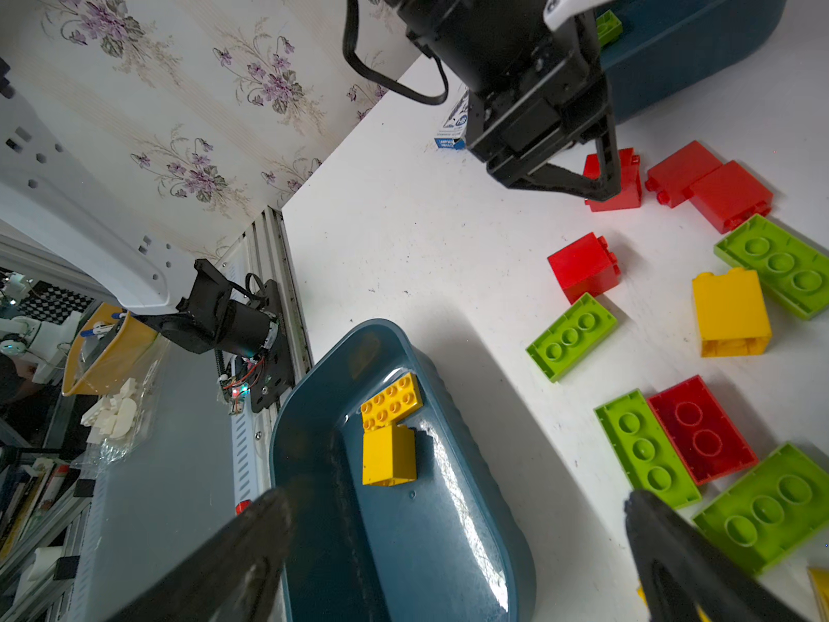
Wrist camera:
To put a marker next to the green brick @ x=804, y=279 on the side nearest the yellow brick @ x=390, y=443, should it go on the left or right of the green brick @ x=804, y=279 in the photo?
Left.
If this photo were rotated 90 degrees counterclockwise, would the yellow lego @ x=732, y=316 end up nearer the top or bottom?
Top.
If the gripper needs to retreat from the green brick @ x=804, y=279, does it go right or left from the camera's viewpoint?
Left.
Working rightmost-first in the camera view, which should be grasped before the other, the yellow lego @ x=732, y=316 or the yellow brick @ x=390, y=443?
The yellow lego.
